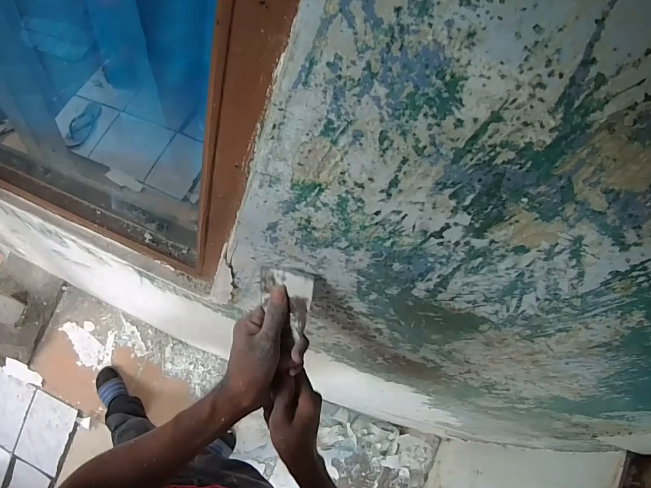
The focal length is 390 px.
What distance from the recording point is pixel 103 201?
1.746ft

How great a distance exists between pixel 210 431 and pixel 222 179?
24.3cm

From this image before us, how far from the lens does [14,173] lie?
499 millimetres

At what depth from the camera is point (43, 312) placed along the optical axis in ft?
3.764

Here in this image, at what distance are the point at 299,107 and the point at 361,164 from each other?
0.047 metres

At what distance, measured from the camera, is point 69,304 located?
1221 millimetres

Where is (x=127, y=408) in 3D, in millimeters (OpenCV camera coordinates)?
(-621, 536, 1059)

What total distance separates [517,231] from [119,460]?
1.286ft

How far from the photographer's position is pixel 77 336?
1208 mm

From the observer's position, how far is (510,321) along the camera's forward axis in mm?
318

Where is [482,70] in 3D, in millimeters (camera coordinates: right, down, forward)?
(66, -68, 136)

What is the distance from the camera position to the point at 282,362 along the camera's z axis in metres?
0.379

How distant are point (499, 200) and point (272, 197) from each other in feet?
0.497

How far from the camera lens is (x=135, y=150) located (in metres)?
1.557

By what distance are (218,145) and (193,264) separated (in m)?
0.327

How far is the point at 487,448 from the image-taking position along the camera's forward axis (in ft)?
3.851

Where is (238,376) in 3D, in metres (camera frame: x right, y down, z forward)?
(-0.081, 0.128, 0.355)
